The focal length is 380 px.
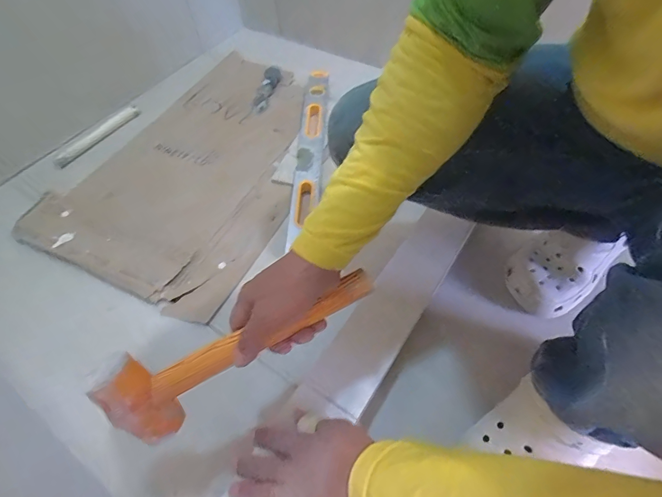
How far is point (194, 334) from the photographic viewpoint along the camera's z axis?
63.1cm

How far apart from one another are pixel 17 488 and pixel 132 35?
87.2cm

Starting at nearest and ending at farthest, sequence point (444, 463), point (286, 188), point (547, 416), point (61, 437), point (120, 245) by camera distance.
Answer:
point (444, 463) → point (547, 416) → point (61, 437) → point (120, 245) → point (286, 188)

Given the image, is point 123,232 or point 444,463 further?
point 123,232

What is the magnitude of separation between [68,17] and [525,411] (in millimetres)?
912

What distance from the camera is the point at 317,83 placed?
37.66 inches

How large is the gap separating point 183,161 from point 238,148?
4.85 inches

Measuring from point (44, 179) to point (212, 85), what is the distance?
45.6cm

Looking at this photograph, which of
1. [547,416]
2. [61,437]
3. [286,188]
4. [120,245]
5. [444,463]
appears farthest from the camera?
[286,188]

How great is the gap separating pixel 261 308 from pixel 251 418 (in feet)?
0.96

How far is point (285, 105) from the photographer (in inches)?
36.39

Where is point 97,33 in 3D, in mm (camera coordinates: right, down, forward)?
(-459, -424, 752)

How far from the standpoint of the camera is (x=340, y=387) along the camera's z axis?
47.7 centimetres

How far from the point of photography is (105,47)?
81.3 cm

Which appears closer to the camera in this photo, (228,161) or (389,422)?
(389,422)

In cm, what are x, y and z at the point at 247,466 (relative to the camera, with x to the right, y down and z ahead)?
(-9.3, 24.4, 42.7)

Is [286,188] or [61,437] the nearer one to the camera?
[61,437]

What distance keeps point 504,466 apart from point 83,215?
2.636 feet

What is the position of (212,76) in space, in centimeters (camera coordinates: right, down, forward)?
(-32.2, -46.9, 103.8)

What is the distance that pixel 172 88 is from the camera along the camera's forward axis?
3.648 feet

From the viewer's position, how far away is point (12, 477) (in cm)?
47.5

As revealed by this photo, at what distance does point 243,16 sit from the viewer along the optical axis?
1.14 metres

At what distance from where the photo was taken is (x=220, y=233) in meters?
0.71
